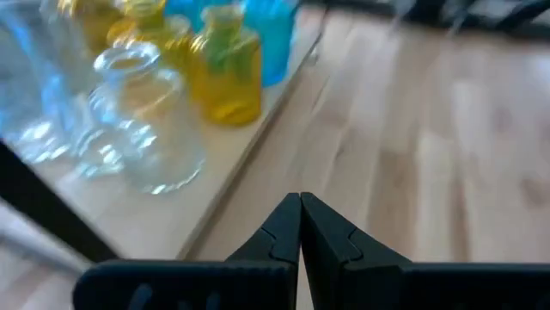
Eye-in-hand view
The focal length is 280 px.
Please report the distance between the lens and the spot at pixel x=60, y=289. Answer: It's roughly 8 in from the lens.
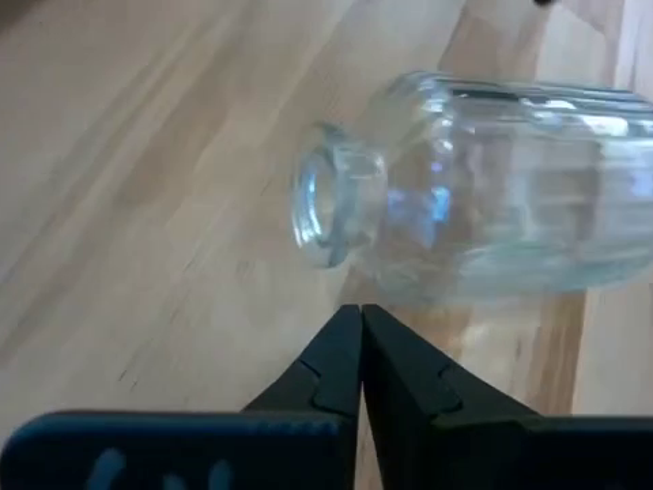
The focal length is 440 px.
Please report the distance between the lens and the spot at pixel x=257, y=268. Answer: It's roughly 5 in from the lens.
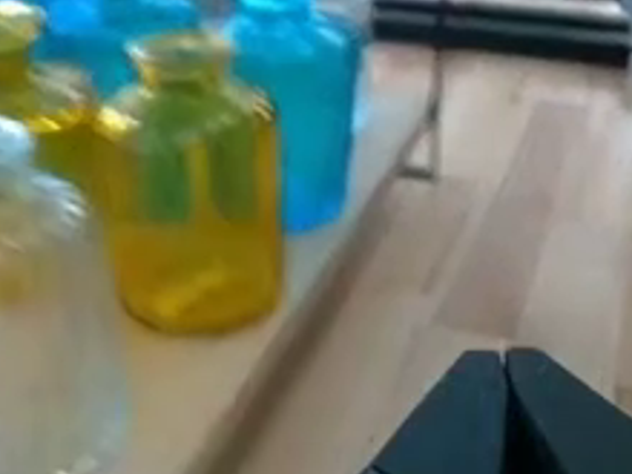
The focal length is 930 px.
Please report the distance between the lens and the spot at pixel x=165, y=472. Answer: It's roughly 11 in from the lens.
